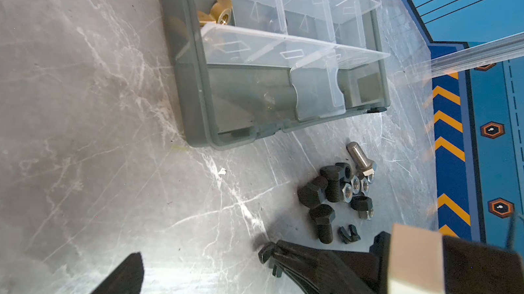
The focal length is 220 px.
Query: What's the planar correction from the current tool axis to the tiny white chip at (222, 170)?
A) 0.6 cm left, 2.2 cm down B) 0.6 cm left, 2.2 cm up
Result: A
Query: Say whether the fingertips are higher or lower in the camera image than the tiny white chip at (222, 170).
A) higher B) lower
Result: B
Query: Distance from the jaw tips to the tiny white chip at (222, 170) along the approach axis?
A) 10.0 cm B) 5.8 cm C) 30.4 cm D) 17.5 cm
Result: A
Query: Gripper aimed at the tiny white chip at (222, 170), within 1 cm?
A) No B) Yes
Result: A
